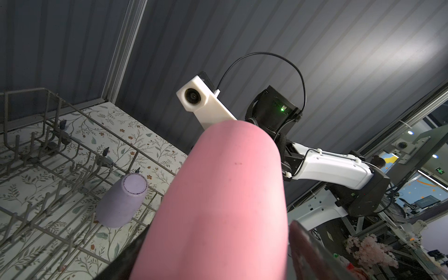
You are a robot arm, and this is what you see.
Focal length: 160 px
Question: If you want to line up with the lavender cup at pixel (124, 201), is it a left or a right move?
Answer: left

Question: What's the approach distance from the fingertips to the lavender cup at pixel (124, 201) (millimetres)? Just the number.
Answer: 159

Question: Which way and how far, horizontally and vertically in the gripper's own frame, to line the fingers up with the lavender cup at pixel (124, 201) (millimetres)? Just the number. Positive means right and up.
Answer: (-194, -149)

